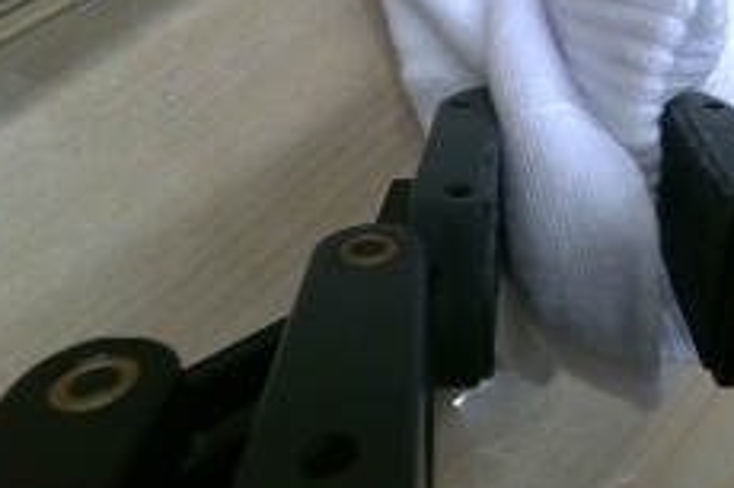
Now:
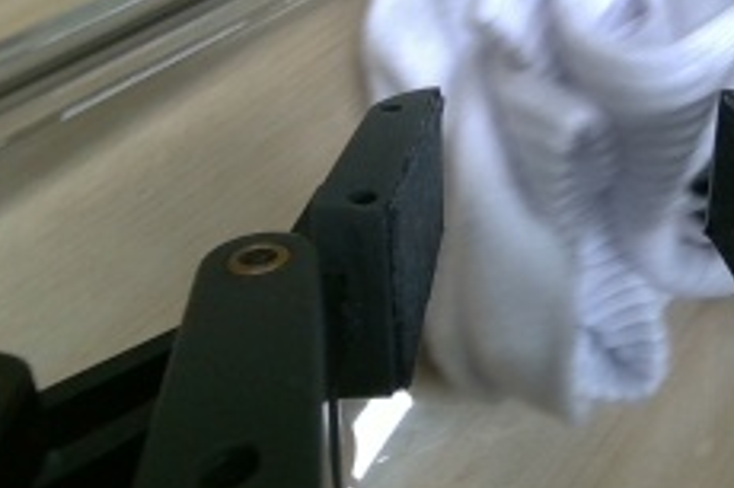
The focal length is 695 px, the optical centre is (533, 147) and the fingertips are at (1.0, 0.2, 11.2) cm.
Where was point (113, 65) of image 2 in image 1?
out of view
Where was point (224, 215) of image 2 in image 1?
[260, 121]
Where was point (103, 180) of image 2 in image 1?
[123, 79]
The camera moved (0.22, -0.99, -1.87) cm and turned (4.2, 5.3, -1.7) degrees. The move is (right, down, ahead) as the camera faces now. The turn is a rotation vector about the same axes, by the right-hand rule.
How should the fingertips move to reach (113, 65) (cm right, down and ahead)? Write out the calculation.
Match in image 1: out of view, so can't triangulate
Depth by eye ≈ 11.9 cm
Right of the camera = (x − centre x) × depth / focal length = (113 − 533) × 11.9 / 695 = -7.2 cm
Down from the camera = (y − centre y) × depth / focal length = (65 − 147) × 11.9 / 695 = -1.4 cm
Offset = (right, down, depth) − fingertips = (-7.2, -1.4, 11.9) − (1.0, 0.2, 11.2) = (-8.2, -1.6, 0.7) cm
Is that point where the fingertips would close? no
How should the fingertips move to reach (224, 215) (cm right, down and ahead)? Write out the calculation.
Match in image 1: (260, 121)
Lens distortion: small
With the camera's turn undone = (260, 121) rotated by (-4.2, -5.3, 1.7) degrees = (183, 163)
Disparity in y = 163 − 215 = -52 px
Pixels from centre = 163 − 147 = 16 px
Depth = (focal length × move down − pixels from centre × move ahead) / disparity = (695 × (-0.99) − 16 × (-1.87)) / (-52) = (-688.05 − (-29.92)) / (-52) = -658.13 / (-52) = 12.7 cm
Right of the camera = (x − centre x) × depth / focal length = (224 − 533) × 12.7 / 695 = -5.6 cm
Down from the camera = (y − centre y) × depth / focal length = (215 − 147) × 12.7 / 695 = 1.2 cm
Offset = (right, down, depth) − fingertips = (-5.6, 1.2, 12.7) − (1.0, 0.2, 11.2) = (-6.6, 1.0, 1.5) cm
Is that point where the fingertips would close? no
